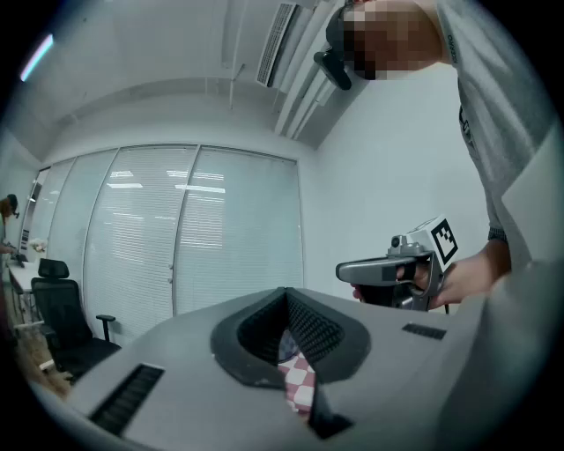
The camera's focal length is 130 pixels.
The distance from the camera to the spot at column 289, row 188 is 1.32 m.
The photo places the spot at column 322, row 170 at a depth of 1.44 m.
From where the picture was taken, the spot at column 332, row 147 is about 1.28 m away.
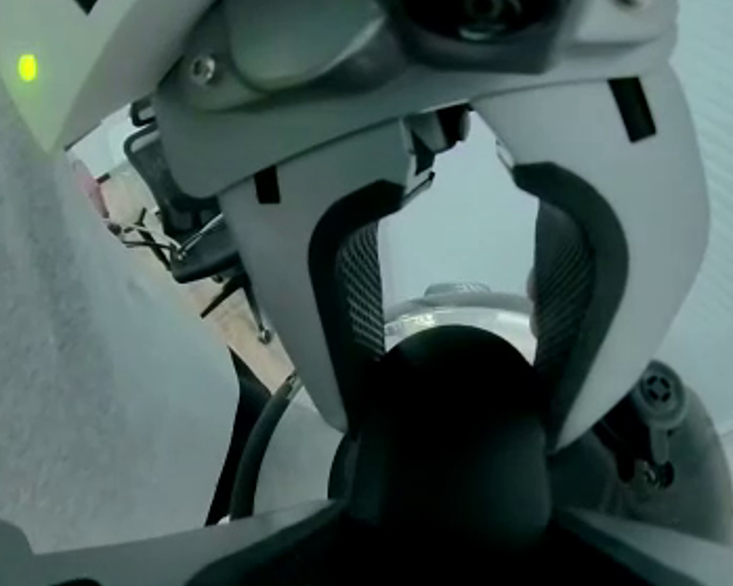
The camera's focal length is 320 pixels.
The distance from the camera to the spot at column 704, row 152 is 0.26 m.
The photo places the spot at column 250, row 120 at a depth of 0.08 m.
From where the picture was taken, the spot at column 408, row 267 is about 0.97 m away.
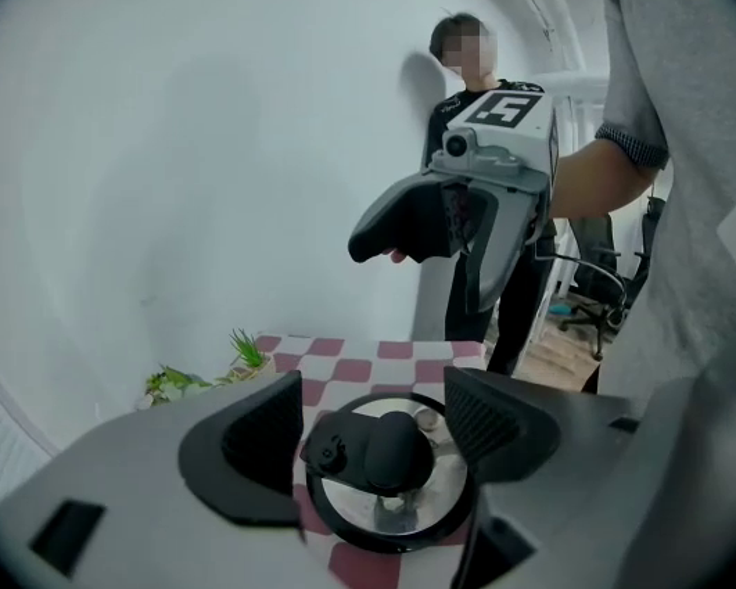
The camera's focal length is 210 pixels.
The distance from the camera to the spot at column 233, row 259 is 0.47 m.
The photo places the spot at column 205, row 272 at a depth of 0.44 m.
From where the picture was taken, the spot at column 469, row 166 is about 0.14 m away.
